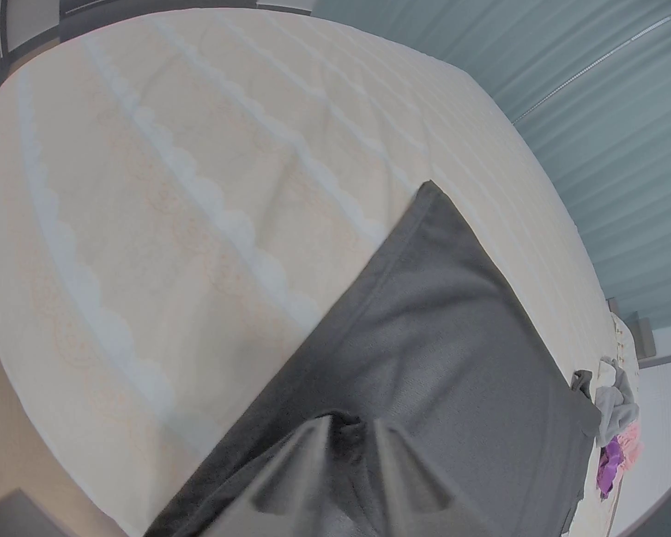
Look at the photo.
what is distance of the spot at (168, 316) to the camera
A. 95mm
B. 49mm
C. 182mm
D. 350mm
A
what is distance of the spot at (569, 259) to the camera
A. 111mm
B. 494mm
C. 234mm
B
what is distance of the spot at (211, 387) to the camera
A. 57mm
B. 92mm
B
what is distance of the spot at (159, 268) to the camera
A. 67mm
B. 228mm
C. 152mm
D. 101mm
D
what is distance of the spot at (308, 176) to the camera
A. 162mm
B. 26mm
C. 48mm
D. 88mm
A
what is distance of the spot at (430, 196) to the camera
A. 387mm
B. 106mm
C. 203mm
C
